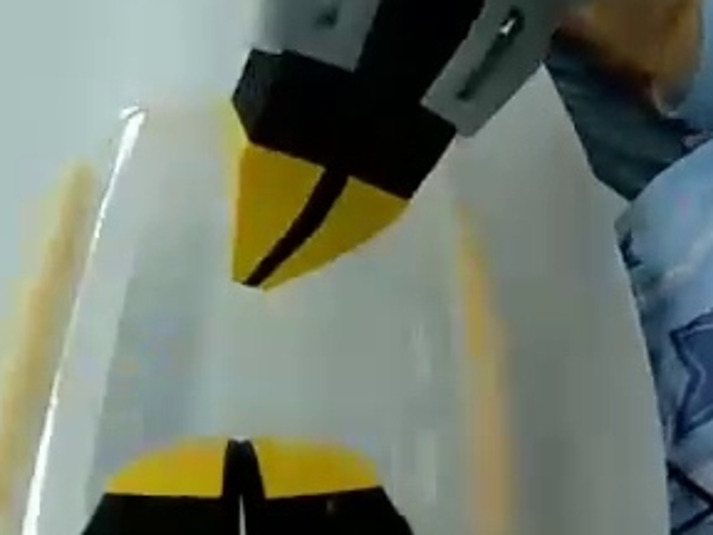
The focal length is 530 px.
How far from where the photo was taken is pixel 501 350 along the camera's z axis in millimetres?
247

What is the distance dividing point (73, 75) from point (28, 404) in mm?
214

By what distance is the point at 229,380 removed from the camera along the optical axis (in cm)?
21.1

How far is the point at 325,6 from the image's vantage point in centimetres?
9.1

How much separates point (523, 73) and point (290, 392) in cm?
15.4

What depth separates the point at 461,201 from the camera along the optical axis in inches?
11.38

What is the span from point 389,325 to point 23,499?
0.176 metres

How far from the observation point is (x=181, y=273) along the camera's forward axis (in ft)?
0.757

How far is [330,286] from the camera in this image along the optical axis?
0.245 m

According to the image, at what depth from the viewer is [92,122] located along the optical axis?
0.869ft

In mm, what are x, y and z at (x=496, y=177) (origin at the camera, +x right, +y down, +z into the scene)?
(86, -51, 305)

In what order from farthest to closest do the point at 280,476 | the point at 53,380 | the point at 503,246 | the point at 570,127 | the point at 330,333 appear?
the point at 570,127 > the point at 503,246 > the point at 330,333 > the point at 53,380 > the point at 280,476

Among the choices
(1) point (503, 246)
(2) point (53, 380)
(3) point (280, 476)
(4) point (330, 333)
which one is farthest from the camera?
(1) point (503, 246)

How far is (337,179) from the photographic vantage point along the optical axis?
0.404ft

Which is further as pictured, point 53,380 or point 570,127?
point 570,127

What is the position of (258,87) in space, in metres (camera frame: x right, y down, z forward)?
(-0.020, -0.037, 0.102)

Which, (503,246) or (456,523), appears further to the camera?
(503,246)

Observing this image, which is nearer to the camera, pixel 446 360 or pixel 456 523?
pixel 456 523

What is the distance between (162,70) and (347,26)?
246mm

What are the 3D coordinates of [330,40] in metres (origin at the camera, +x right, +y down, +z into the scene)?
(-0.004, -0.044, 0.096)

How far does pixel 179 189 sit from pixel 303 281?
0.265 feet

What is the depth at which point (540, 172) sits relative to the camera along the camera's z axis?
0.317 meters

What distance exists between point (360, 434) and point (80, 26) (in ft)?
1.070
